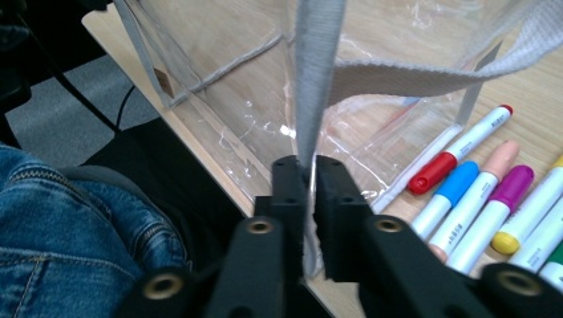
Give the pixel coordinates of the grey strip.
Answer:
(310,164)

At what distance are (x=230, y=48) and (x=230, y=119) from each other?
0.130 m

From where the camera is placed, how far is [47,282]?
159 millimetres

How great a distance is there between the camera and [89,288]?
0.171 metres

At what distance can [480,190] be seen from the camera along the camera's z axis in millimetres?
220

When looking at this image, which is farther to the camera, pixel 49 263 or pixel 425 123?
pixel 425 123

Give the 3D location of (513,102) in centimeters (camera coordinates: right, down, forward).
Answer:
(23.2, -5.6, 28.6)

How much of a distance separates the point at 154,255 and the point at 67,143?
120.8 centimetres

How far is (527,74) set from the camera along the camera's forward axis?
30.6 centimetres

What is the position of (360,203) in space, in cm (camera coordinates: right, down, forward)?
(2.1, 1.2, 7.7)

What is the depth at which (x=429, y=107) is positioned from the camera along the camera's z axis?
29.1 centimetres

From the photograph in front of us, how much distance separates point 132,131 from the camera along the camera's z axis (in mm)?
411

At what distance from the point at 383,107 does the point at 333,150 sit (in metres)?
0.075

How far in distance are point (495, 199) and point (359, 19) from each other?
0.293 meters

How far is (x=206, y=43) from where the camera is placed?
0.395 meters

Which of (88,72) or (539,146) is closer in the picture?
(539,146)

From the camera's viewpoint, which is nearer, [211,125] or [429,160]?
[429,160]

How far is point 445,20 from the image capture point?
376 millimetres
